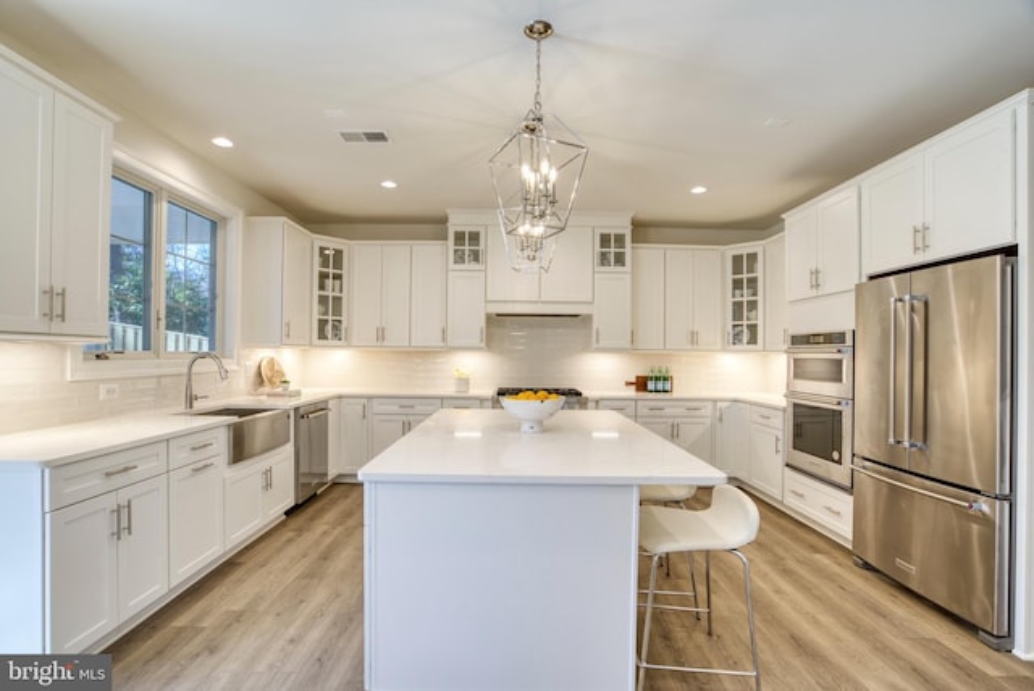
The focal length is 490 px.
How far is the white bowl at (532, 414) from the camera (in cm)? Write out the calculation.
Edges: (500, 403), (564, 402)
True size ≈ 30.1 cm
Size in the image = √((564 − 500)² + (403 − 402)²) = 64 px
Depth = focal length × true size / size in the image = 490 × 30.1 / 64 = 230.5 cm
